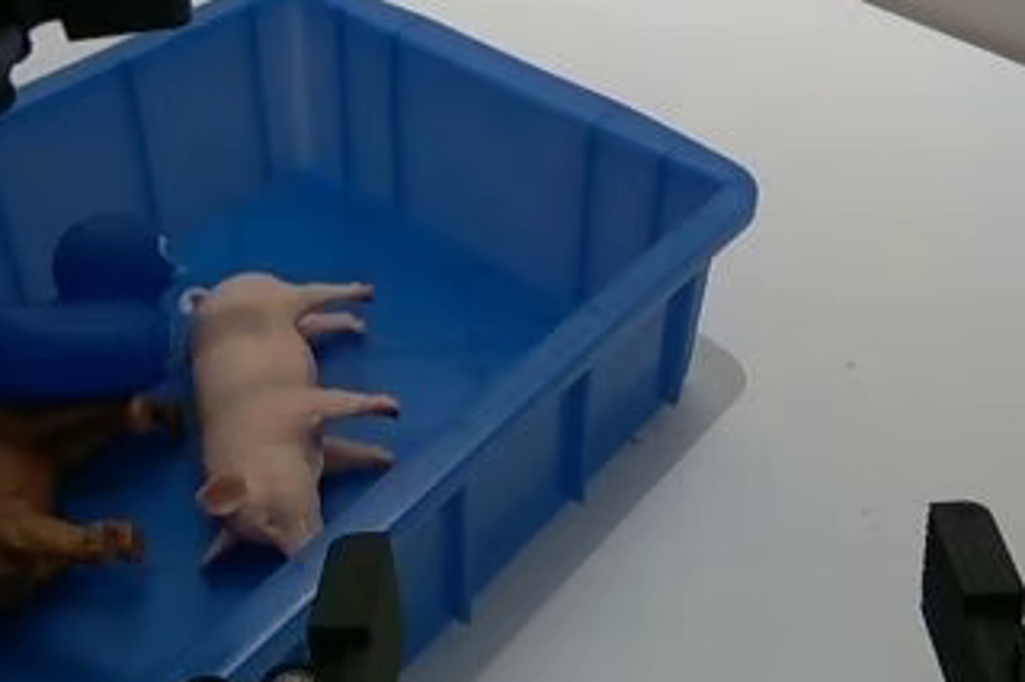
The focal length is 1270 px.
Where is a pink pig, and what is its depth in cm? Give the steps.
Location: (264, 405)
Opposite edges: (199, 419), (397, 409)
Size in pixels = √((397 − 199)² + (419 − 409)²) = 198 px
True size ≈ 4.9 cm
Depth = focal length × true size ÷ size in pixels = 1270 × 4.9 ÷ 198 = 31.4 cm
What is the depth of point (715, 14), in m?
0.562
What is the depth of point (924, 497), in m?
0.354
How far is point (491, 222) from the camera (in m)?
0.400
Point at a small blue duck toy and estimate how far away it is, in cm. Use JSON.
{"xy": [107, 334], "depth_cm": 30.9}
